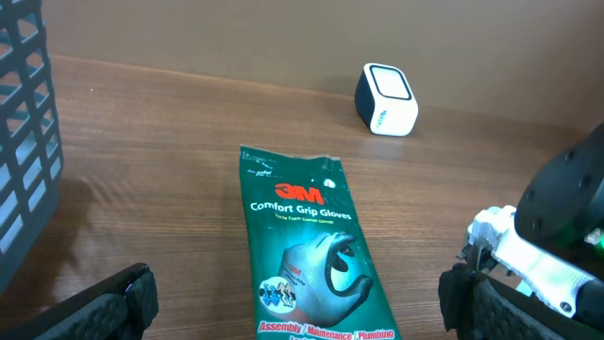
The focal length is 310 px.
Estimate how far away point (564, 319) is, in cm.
6.1
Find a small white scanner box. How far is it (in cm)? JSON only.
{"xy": [384, 99], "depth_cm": 52.4}
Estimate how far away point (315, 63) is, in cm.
60.8
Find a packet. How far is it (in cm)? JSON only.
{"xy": [319, 297], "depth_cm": 24.9}
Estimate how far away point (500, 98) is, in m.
0.749
